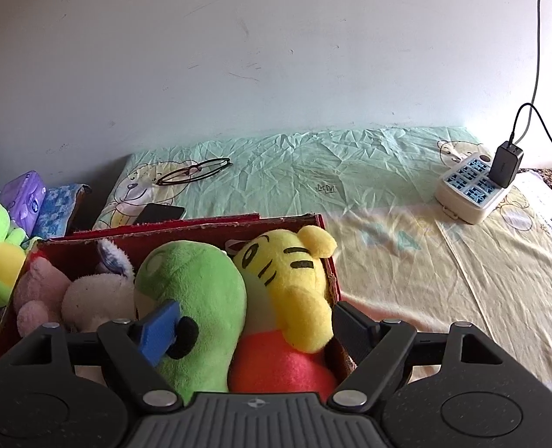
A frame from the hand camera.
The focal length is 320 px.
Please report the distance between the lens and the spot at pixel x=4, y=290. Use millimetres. approx. 333 mm
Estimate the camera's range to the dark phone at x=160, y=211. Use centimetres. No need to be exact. approx. 47 cm
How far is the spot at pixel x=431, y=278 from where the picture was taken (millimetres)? approx. 368 mm
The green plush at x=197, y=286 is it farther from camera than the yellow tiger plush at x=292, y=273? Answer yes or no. no
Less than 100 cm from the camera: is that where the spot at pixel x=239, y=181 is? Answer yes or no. yes
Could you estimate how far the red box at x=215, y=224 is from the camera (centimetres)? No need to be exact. approx. 27 cm
